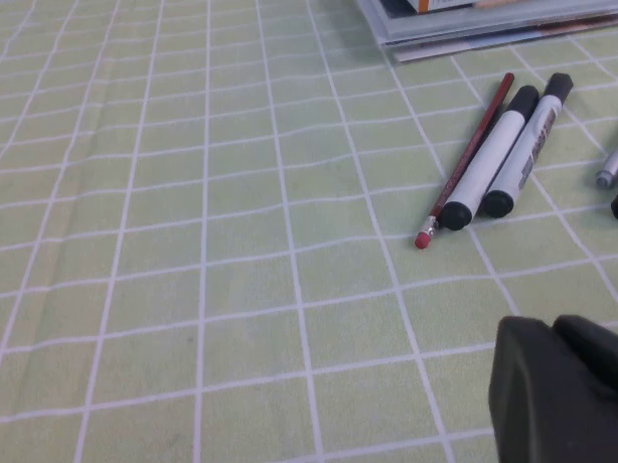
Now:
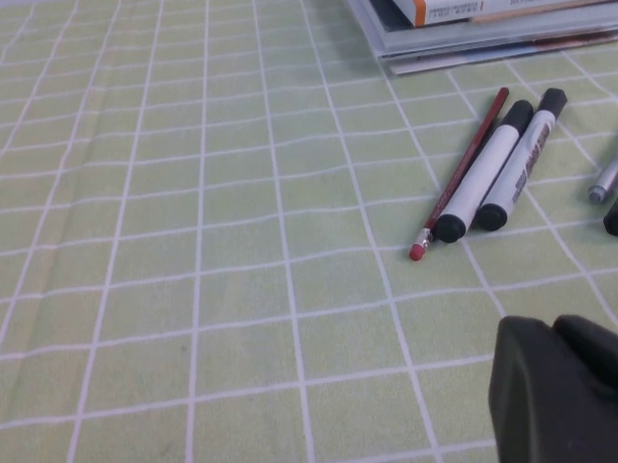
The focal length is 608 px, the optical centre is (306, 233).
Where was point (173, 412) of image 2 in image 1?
[181, 402]
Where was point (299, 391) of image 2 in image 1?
[306, 380]
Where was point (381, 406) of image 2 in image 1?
[389, 394]
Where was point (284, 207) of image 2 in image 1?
[288, 197]
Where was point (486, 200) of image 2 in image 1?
[492, 187]
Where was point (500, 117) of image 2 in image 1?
[506, 103]
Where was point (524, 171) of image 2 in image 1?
[531, 157]
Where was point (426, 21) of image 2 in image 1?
[429, 7]
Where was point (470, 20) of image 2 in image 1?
[474, 5]
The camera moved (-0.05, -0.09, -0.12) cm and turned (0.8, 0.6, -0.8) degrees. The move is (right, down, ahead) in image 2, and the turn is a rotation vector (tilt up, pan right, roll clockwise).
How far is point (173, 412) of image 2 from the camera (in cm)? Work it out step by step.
In image 1: (181, 402)
Lens distortion: small
With the camera's turn undone = (181, 402) rotated by (-0.8, -0.6, 0.8) degrees = (171, 410)
Disparity in x = 171 - 173 = -2 px, too small to triangulate
Estimated depth: about 26.0 cm
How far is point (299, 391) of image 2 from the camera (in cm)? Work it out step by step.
In image 1: (306, 380)
Lens distortion: small
With the camera's turn undone = (306, 380) rotated by (-0.8, -0.6, 0.8) degrees = (298, 389)
Disparity in y = 389 - 391 = -2 px, too small to triangulate
Estimated depth: about 26.3 cm
